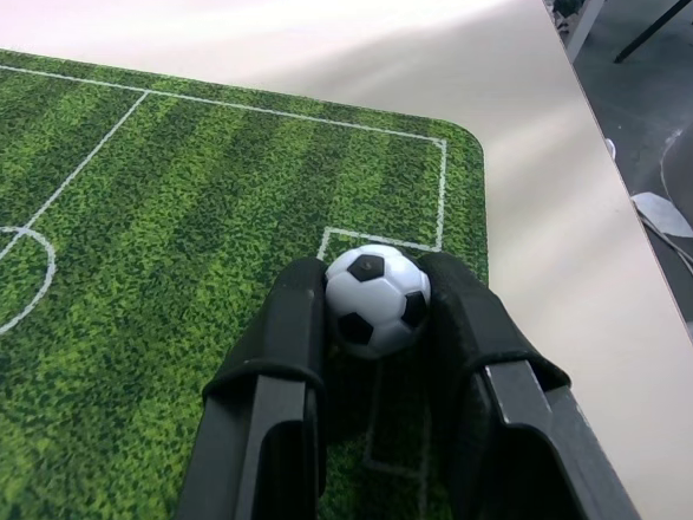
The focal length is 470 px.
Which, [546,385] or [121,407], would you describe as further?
[121,407]

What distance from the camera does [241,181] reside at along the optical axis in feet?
0.457

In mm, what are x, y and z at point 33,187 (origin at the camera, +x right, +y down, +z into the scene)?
(-93, -22, 135)

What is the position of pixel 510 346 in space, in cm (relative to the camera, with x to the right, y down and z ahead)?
(2.3, 1.2, 6.6)

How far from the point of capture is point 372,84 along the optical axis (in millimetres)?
186

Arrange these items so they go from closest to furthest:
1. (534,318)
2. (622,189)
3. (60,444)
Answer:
(60,444)
(534,318)
(622,189)

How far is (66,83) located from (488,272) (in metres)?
0.173

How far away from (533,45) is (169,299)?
0.205 metres

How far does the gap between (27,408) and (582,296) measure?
0.127 m

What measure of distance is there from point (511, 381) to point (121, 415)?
0.073 meters

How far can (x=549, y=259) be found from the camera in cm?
12.4

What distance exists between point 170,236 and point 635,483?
0.117m

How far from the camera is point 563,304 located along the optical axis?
115mm

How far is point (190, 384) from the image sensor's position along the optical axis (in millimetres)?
94

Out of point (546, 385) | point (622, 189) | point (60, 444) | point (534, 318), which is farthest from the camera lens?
point (622, 189)

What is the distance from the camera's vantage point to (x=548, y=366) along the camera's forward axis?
0.064 meters

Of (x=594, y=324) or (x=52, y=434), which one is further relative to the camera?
(x=594, y=324)

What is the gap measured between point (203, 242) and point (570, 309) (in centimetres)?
9.4

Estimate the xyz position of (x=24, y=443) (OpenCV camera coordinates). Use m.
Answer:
(-0.060, 0.035, 0.086)

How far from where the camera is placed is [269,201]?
0.134 m

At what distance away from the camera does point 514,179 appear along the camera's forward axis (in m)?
0.147

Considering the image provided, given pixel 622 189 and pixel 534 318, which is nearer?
pixel 534 318

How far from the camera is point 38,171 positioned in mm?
140
